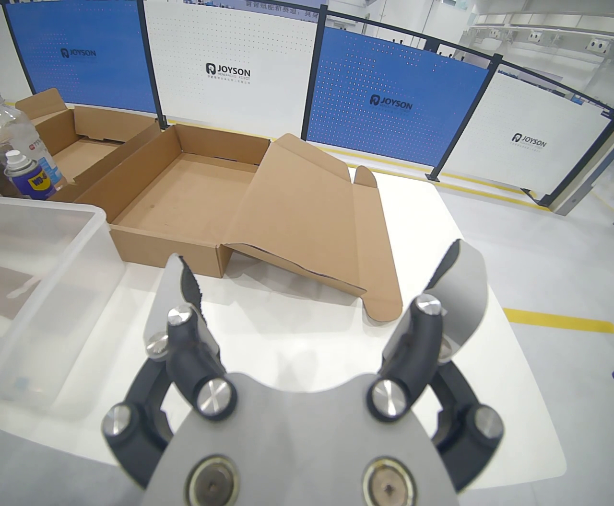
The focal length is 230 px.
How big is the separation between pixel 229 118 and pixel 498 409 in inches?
107.44

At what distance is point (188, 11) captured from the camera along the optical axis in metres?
1.70

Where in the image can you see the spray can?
[28, 178]

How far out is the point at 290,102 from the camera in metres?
2.15

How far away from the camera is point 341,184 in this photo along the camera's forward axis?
503 millimetres

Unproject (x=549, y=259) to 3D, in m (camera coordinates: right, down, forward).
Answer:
(2.032, 0.129, 1.782)

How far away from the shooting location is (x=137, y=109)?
2.30 m

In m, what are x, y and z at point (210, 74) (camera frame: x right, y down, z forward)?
(-0.872, -1.562, 2.030)

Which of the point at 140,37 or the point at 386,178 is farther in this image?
the point at 140,37

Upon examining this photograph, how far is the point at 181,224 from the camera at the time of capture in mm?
373

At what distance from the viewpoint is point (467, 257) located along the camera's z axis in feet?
0.30

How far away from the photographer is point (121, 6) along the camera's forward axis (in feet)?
5.49

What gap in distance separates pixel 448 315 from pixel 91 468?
30.5cm

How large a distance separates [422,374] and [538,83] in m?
3.05

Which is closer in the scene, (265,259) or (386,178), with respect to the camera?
(265,259)

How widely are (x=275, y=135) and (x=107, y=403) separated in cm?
255.1

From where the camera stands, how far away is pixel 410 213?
499mm

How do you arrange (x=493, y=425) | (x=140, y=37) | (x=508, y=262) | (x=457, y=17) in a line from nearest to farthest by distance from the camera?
(x=493, y=425) → (x=508, y=262) → (x=140, y=37) → (x=457, y=17)

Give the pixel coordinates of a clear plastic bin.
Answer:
(47, 269)
